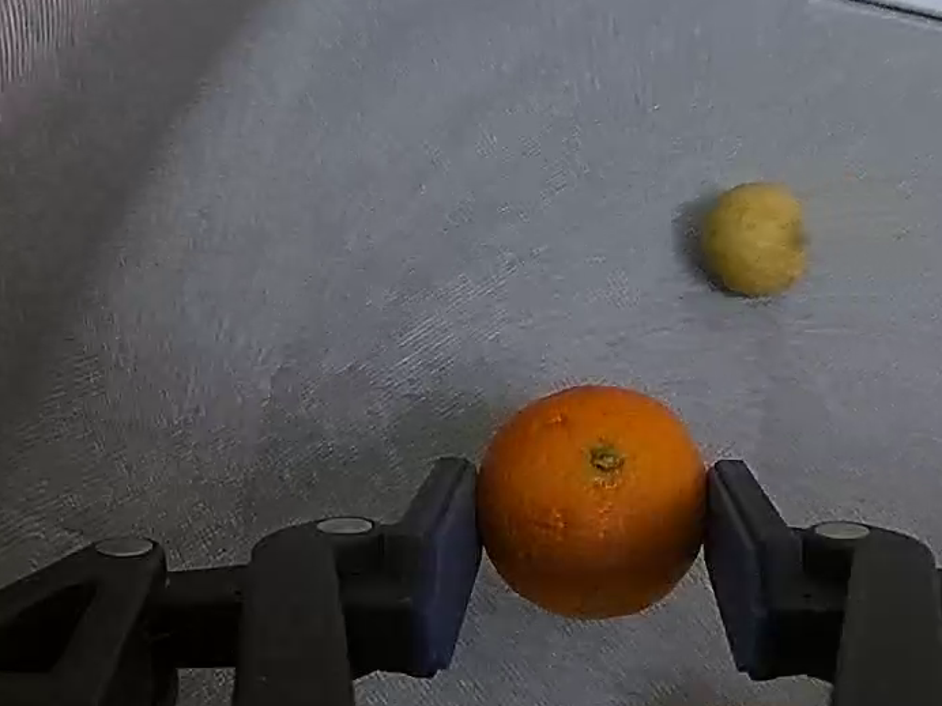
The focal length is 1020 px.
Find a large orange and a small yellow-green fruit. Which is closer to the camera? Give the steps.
Large orange: at (594, 475), depth ≈ 14.2 cm
Small yellow-green fruit: at (752, 230), depth ≈ 24.2 cm
Comparison: 14.2 < 24.2
Closer to the camera: large orange
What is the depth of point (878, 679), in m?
0.074
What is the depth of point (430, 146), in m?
0.269
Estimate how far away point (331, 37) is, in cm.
28.2
